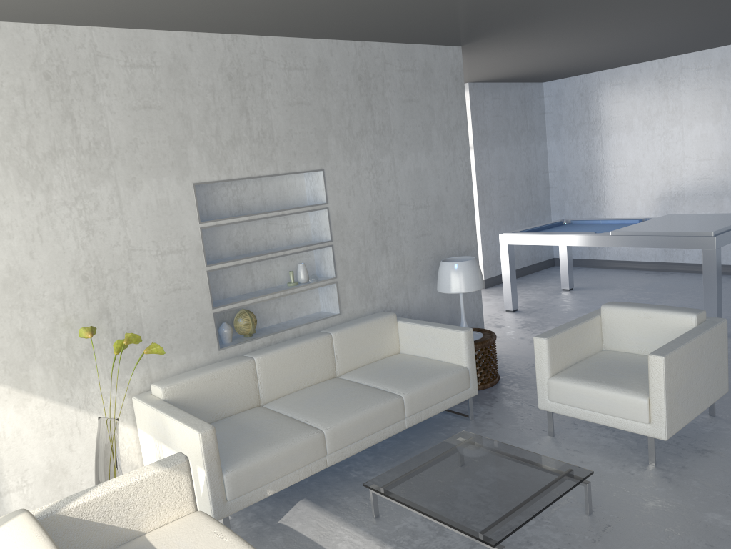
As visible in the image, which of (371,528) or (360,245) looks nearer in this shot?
(371,528)

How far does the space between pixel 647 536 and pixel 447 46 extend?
3.66 meters

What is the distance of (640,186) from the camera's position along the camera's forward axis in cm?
776

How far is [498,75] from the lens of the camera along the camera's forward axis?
713cm

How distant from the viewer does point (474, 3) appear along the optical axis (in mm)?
3604

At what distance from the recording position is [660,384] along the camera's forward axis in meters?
3.11

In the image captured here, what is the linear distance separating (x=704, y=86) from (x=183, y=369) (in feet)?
21.1

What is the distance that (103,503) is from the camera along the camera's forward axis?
2331 millimetres

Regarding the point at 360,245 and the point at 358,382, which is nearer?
the point at 358,382

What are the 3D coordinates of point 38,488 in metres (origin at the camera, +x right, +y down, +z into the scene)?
(-1.62, 1.06, 3.14)

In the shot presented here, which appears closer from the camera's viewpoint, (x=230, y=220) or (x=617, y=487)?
(x=617, y=487)

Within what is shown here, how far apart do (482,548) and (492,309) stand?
4264 mm

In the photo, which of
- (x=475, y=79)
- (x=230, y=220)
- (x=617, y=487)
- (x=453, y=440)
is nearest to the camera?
(x=617, y=487)

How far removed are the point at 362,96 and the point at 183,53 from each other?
1.30 meters

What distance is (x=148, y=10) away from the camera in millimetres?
3015

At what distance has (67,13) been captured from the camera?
292 cm

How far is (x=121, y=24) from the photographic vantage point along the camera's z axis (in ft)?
10.5

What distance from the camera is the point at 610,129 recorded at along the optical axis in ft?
25.9

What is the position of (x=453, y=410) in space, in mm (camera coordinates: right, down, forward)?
(588, 907, 4223)

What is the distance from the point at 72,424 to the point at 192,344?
74 centimetres

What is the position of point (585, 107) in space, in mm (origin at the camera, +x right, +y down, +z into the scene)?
(2820, -2134, 8106)

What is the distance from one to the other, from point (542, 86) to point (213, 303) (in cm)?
627

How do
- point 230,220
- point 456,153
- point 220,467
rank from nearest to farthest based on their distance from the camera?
point 220,467, point 230,220, point 456,153
